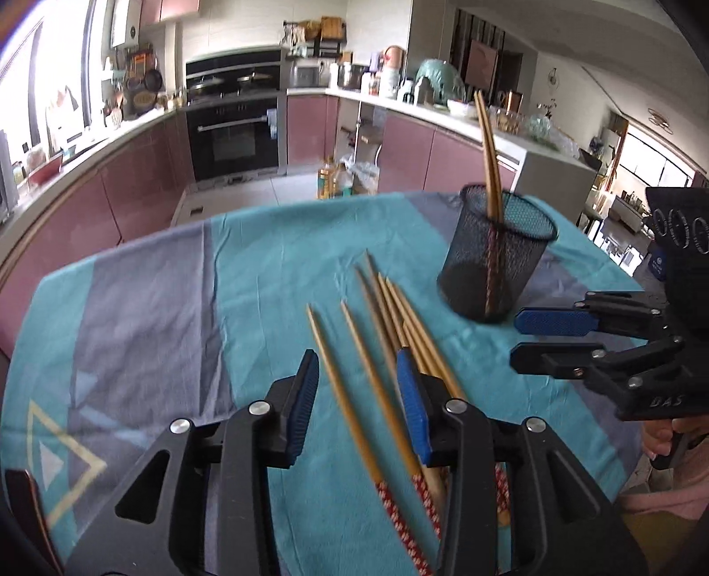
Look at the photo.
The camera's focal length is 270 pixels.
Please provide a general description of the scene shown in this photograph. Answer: The photograph shows a kitchen in which a table covered with a patterned cloth stands in the foreground, with several slender sticks lying on it and a dark mesh cup holding more sticks. Black gripper jaws extend into view from the bottom edge, and another black gripper is visible at the right beside a person's hand. Behind the table are kitchen cabinets, light-coloured countertops, an oven and assorted kitchen items.
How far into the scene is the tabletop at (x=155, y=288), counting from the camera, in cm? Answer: 20.8 centimetres.
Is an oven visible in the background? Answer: Yes, it is.
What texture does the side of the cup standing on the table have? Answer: A wire mesh texture.
